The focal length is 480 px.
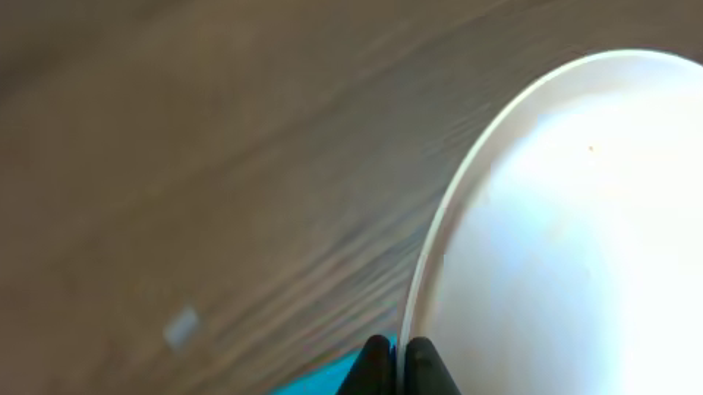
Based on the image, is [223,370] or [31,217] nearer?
[223,370]

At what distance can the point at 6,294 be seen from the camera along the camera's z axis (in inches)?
14.21

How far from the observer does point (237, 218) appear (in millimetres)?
334

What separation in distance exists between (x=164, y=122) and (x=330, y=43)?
136 mm

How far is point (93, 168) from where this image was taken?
1.218 feet

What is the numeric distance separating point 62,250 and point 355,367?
347mm

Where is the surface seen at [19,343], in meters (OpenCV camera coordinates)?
(-0.226, 0.100, 0.349)

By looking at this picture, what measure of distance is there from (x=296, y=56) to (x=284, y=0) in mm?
51

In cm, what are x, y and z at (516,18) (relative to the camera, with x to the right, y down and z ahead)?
(11.6, -12.6, 32.3)

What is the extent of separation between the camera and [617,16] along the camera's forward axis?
0.306 meters

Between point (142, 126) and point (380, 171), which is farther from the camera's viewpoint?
point (142, 126)

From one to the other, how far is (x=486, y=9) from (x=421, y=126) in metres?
0.100

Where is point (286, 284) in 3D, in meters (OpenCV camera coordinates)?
(-0.041, 0.056, 0.315)

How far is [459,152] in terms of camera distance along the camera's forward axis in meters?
0.309

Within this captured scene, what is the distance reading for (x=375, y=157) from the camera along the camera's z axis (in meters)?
0.322

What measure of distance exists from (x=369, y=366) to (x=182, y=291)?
0.278 m

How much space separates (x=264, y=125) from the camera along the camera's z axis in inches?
13.68

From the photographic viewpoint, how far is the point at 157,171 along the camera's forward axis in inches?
14.08

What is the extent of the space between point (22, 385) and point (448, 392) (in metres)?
0.370

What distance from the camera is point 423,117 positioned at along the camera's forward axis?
321 millimetres
